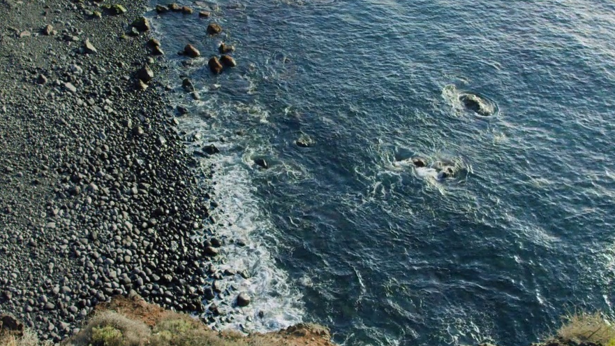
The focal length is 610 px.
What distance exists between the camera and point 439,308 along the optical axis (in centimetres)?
3011

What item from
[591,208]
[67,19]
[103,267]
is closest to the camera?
[103,267]

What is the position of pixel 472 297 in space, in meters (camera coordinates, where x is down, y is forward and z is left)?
(6.09, 30.66, -8.13)

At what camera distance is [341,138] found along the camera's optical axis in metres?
39.6

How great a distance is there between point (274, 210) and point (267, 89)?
471 inches

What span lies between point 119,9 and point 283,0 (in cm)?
1429

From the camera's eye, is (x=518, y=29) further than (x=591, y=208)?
Yes

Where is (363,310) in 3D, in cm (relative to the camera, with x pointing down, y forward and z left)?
(657, 2988, -268)

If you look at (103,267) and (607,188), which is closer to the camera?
(103,267)

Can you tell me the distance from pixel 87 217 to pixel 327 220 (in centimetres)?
1276

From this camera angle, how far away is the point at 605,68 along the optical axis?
151ft

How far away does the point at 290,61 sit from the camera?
46551mm

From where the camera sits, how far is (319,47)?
158 feet

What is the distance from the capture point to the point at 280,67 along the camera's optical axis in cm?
4593

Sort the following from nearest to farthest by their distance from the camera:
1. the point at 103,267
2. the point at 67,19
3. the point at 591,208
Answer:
the point at 103,267 < the point at 591,208 < the point at 67,19

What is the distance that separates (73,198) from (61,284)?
573cm

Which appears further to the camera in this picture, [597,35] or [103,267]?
[597,35]

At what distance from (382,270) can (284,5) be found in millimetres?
29673

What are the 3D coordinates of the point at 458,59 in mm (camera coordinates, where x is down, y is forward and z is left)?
(-8695, 46971, -11567)

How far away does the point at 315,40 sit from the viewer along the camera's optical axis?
49156 millimetres

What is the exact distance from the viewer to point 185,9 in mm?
50979

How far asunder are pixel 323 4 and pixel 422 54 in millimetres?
11276

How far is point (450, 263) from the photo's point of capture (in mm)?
32210
